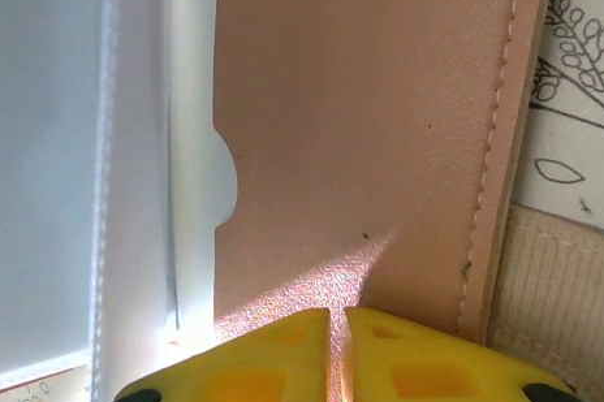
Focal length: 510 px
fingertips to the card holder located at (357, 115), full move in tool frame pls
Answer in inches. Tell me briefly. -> You'd move 0.1 inches right, 1.5 inches up and 0.4 inches forward.
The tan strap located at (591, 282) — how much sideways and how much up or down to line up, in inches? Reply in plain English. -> 1.3 inches right and 1.0 inches up to line up with the tan strap located at (591, 282).
